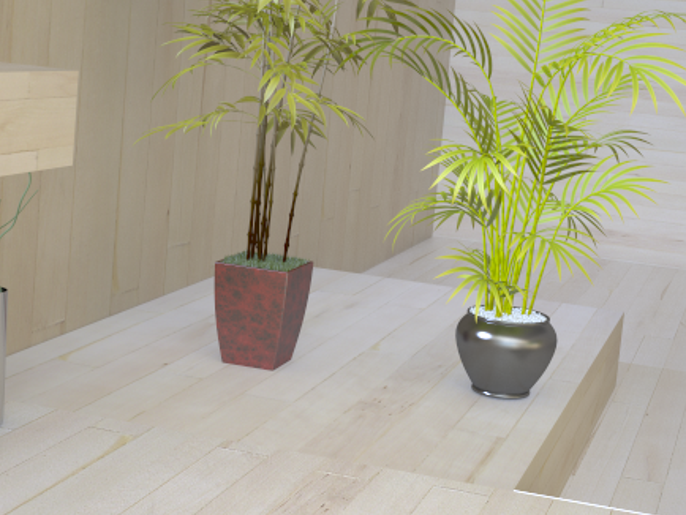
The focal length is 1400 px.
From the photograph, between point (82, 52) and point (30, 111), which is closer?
point (30, 111)

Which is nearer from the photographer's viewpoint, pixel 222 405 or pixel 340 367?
pixel 222 405

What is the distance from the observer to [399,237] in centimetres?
716

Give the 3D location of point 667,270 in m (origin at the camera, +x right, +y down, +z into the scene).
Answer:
(1.73, 0.07, 7.39)

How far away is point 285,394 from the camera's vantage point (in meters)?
3.41

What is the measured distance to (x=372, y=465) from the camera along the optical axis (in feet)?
9.62

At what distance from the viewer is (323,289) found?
4.72m

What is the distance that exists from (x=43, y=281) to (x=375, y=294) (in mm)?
1376

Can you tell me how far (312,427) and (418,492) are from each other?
438 mm

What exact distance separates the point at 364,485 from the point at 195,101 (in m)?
1.96

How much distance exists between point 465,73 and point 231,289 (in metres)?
4.35

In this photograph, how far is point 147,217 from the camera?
13.9ft

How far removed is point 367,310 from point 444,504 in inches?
69.2

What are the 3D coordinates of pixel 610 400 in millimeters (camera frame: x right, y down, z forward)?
(892, 475, 4653)

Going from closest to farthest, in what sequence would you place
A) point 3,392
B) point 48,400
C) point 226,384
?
point 3,392 → point 48,400 → point 226,384

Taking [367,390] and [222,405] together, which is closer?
[222,405]

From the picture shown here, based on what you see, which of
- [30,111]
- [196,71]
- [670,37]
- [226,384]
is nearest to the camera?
[30,111]

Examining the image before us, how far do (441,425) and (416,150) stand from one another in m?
4.12

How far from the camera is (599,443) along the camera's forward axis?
4157 millimetres

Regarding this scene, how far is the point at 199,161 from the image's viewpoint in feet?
14.9

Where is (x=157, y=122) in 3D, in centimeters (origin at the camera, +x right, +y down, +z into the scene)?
(-55, -41, 419)

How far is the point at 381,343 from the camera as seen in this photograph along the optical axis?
402cm

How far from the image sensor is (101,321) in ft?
13.1
